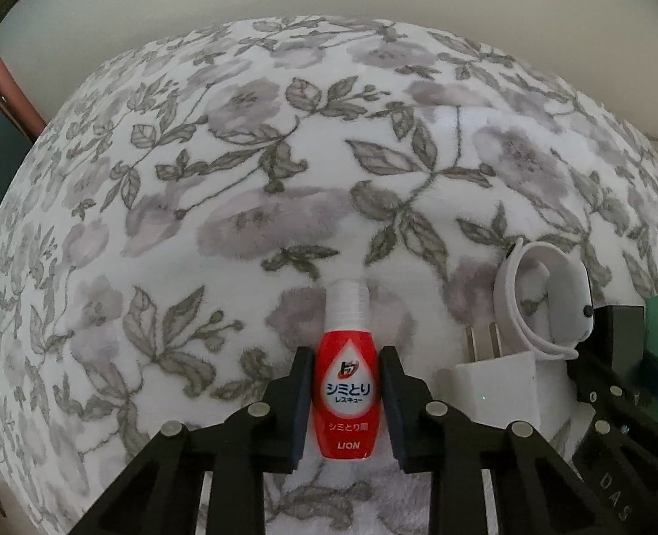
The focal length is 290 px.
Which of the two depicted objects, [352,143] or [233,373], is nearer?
[233,373]

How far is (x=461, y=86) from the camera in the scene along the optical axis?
0.605 feet

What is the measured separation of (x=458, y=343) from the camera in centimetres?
12.3

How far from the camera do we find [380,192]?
138 millimetres

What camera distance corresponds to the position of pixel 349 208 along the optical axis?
139mm

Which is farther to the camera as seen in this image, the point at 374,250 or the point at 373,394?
the point at 374,250

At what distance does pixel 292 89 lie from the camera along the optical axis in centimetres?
19.5

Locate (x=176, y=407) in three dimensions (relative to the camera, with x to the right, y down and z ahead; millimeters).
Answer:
(-80, 71, 122)

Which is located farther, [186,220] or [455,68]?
[455,68]

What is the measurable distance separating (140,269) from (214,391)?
86 mm

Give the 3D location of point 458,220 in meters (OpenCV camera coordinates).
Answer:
(0.068, -0.025, 0.140)

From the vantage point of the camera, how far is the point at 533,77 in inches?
7.50

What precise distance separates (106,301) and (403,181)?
0.636 feet

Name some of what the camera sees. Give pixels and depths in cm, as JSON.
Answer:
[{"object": "floral blanket", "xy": [260, 221], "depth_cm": 14.0}, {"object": "white charger", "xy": [490, 389], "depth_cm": 9.1}, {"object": "red bottle", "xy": [345, 393], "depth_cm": 9.9}]

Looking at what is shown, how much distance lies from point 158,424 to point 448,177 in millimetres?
211

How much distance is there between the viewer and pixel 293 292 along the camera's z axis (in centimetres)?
13.8

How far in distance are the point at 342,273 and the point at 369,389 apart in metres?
0.06

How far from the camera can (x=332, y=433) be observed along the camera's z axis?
0.10 meters
